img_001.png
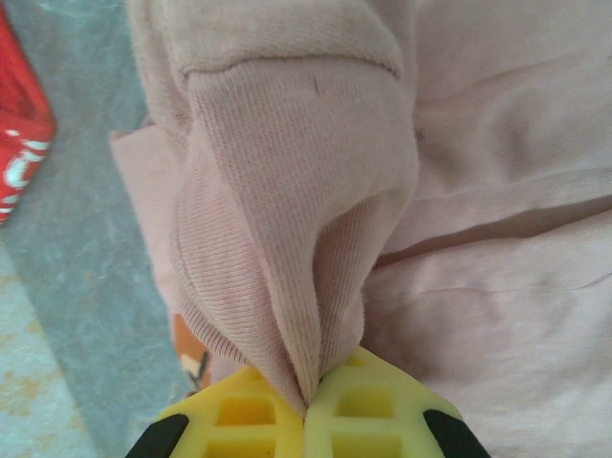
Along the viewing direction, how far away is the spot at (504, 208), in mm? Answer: 140 millimeters
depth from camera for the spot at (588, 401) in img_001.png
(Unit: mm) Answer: 142 millimeters
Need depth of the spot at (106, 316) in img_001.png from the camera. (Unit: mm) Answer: 351 millimeters
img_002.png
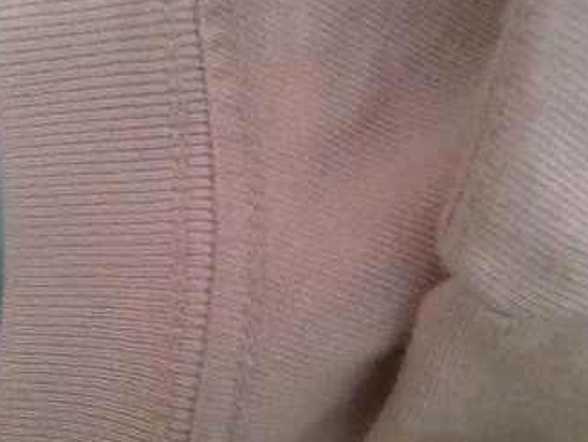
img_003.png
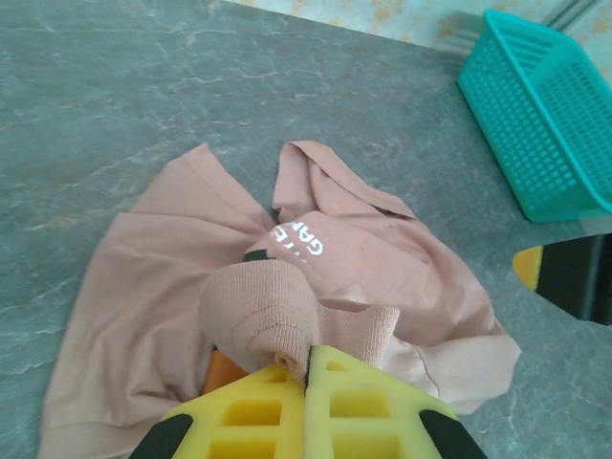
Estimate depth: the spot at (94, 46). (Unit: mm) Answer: 370 millimeters
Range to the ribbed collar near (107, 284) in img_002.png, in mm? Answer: 80 millimeters
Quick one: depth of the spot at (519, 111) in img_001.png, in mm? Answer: 129 millimeters
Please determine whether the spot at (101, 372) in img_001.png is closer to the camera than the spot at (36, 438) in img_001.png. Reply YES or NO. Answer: YES
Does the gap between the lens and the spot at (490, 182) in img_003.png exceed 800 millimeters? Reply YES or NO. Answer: NO
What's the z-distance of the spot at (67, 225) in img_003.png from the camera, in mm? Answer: 288 millimeters
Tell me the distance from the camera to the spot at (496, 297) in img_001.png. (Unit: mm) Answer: 150 millimeters
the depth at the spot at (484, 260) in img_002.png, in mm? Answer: 79 millimeters
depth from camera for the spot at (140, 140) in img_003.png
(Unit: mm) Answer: 347 millimeters
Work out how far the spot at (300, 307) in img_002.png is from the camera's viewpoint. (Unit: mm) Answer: 82 millimeters
